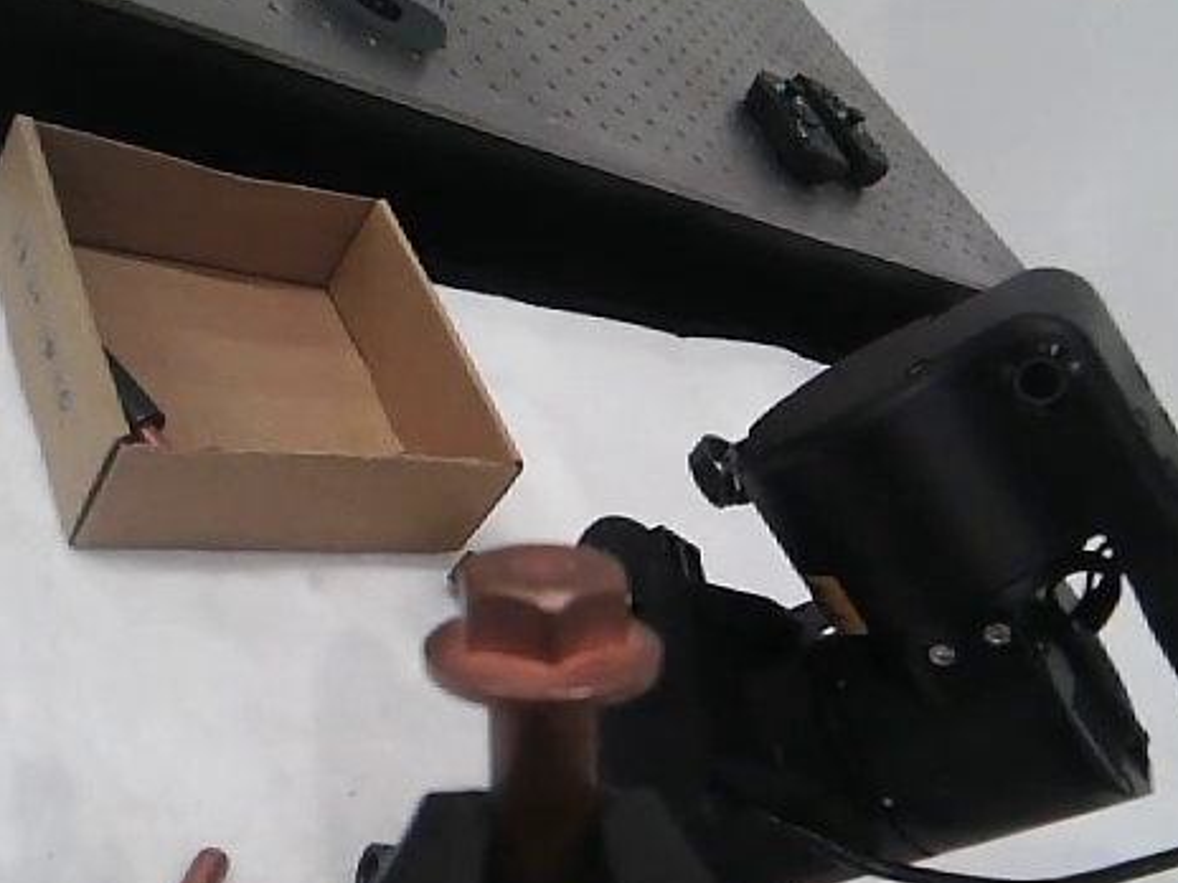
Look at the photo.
The real width of the cardboard box is roughly 158mm.
The Euclidean distance from the copper bolt seen at (542, 653) to the cardboard box seen at (283, 503) measures 320mm.
The photo places the copper bolt at a depth of 100mm.
In this image, the depth of the cardboard box is roughly 409mm.
